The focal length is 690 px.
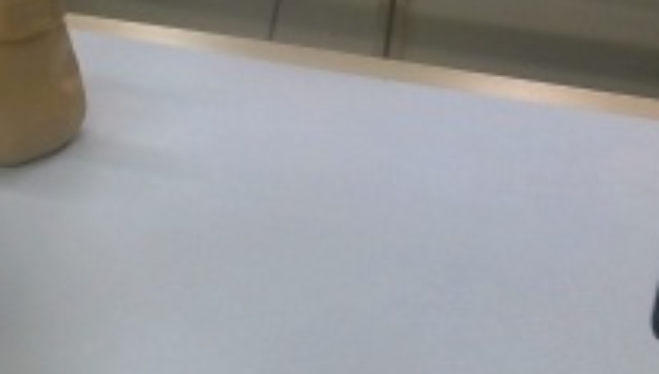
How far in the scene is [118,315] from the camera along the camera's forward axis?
23.0 centimetres

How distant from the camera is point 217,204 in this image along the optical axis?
0.297 metres

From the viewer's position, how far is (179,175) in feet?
1.035

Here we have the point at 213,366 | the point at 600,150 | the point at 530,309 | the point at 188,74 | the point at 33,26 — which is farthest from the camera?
the point at 188,74

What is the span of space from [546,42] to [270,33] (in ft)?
2.000

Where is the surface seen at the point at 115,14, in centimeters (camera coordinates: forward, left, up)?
(168.3, 54.4, 43.9)

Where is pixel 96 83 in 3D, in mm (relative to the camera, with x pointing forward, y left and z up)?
(403, 142, 63)

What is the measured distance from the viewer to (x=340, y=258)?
0.271 m

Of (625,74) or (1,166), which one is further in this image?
(625,74)

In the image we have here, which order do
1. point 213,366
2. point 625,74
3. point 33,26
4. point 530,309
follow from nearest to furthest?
point 213,366 < point 530,309 < point 33,26 < point 625,74

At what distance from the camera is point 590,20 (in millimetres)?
1449

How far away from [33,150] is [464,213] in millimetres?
198

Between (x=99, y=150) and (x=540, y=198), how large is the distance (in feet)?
0.686

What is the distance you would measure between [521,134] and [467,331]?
0.558 feet

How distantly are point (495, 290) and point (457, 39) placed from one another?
134.6 centimetres

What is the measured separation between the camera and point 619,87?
1.494 meters

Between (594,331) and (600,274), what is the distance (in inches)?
1.41

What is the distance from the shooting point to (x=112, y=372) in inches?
8.18

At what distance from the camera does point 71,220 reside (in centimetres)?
27.6

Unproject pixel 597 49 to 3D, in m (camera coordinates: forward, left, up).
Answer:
(1.469, -0.545, 0.286)

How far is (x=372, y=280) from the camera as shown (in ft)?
0.851

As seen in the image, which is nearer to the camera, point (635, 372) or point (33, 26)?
point (635, 372)

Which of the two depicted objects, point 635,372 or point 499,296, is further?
point 499,296
